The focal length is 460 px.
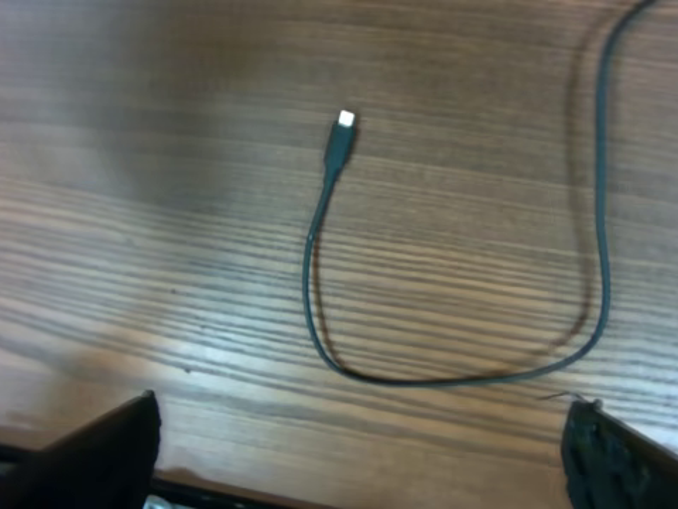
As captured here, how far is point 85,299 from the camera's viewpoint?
1.085ft

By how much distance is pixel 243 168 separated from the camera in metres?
0.272

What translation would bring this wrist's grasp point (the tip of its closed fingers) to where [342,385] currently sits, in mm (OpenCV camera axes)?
(-2, 53, 212)

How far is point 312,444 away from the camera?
329 millimetres

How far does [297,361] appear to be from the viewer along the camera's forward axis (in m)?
0.308

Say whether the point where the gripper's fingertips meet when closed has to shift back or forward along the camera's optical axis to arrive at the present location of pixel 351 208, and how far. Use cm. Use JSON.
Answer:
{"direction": "forward", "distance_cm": 17.0}

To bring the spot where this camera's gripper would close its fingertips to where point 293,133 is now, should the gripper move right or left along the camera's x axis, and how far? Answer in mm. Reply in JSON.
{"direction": "left", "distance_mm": 30}

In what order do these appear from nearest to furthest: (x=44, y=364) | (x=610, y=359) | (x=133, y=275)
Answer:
(x=610, y=359)
(x=133, y=275)
(x=44, y=364)

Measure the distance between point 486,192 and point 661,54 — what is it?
0.334ft

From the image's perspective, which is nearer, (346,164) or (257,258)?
(346,164)

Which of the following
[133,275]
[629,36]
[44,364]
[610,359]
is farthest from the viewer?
[44,364]

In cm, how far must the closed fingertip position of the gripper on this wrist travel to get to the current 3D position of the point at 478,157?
18.2

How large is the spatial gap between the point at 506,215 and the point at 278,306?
150mm

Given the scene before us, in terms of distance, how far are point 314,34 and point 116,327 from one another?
0.785 ft

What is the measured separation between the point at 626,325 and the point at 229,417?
0.884 feet

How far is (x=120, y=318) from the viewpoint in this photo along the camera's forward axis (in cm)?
32.9

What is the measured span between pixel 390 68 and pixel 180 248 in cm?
17.0

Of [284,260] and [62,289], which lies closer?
[284,260]

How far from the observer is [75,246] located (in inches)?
12.48

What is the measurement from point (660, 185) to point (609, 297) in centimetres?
6.5

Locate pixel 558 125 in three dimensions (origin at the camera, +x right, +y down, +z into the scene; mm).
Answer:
(112, -66, 226)

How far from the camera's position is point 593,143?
225mm

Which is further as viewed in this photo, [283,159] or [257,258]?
[257,258]

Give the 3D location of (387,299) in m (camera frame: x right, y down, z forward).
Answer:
(0.030, 0.027, 0.278)

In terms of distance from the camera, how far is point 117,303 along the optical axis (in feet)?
1.067

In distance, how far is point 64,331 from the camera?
13.58 inches

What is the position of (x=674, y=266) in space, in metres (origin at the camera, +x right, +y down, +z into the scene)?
(0.180, 0.006, 0.235)
